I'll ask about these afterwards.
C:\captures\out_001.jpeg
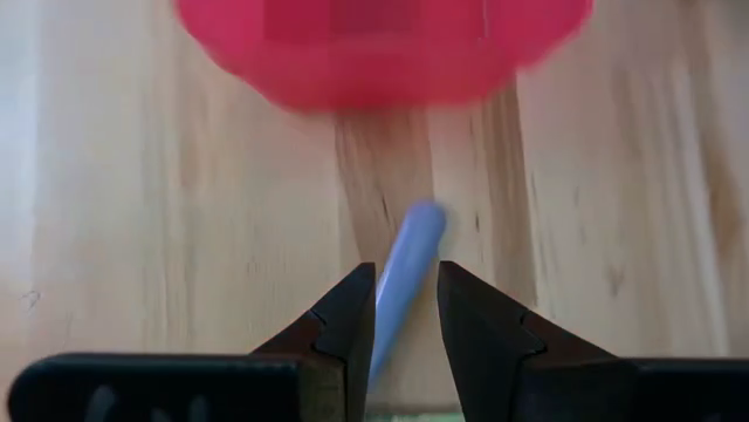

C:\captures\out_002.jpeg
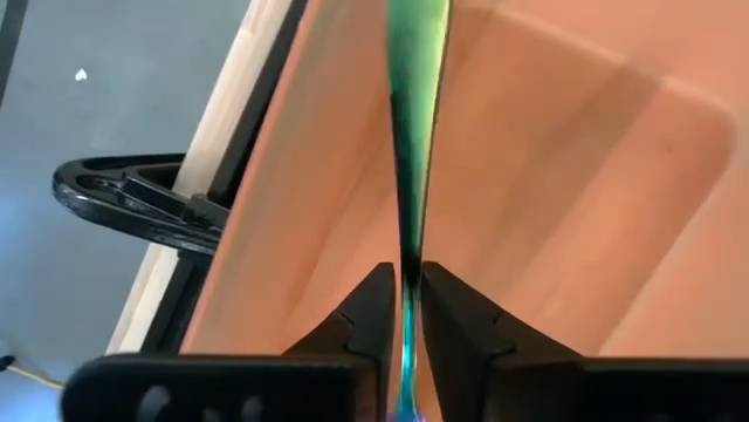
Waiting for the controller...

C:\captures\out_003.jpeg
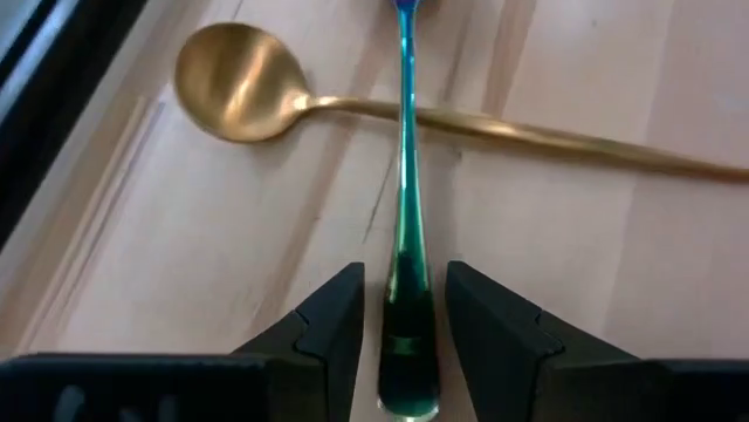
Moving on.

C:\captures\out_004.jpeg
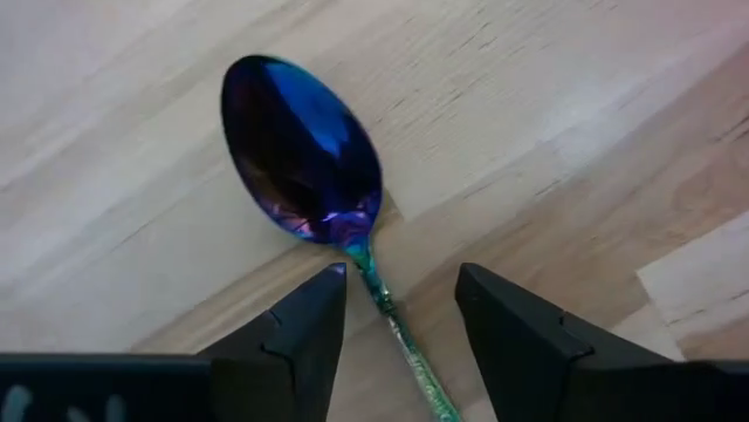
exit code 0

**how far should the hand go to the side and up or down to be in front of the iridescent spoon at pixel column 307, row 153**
Left 2.8 cm, up 3.7 cm.

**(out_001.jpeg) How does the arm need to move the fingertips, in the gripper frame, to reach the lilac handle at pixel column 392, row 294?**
Left 0.4 cm, down 3.4 cm, forward 4.7 cm.

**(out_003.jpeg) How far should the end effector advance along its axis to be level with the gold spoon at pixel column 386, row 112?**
3.0 cm.

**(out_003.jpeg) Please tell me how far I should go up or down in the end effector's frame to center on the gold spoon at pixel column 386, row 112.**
Up 4.5 cm.

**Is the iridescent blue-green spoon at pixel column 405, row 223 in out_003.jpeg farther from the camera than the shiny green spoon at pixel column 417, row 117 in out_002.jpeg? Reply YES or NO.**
YES.

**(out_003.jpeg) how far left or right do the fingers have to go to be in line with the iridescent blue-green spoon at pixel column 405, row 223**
Left 0.2 cm.

